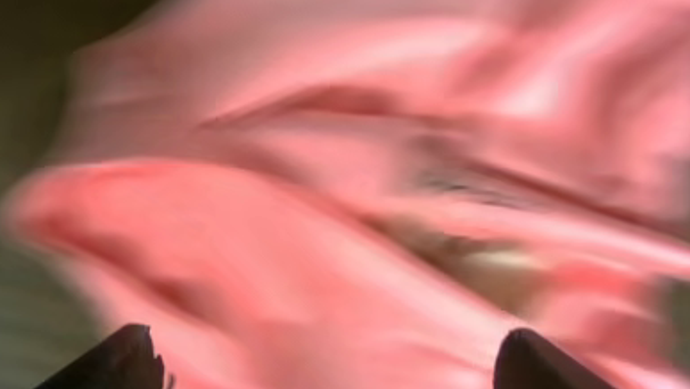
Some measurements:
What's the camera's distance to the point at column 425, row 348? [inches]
8.9 in
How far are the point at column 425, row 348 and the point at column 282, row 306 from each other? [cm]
5.6 cm
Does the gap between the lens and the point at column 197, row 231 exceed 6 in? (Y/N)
Y
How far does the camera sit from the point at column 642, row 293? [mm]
245 mm
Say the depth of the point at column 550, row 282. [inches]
9.4 in
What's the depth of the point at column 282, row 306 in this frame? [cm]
22.1 cm
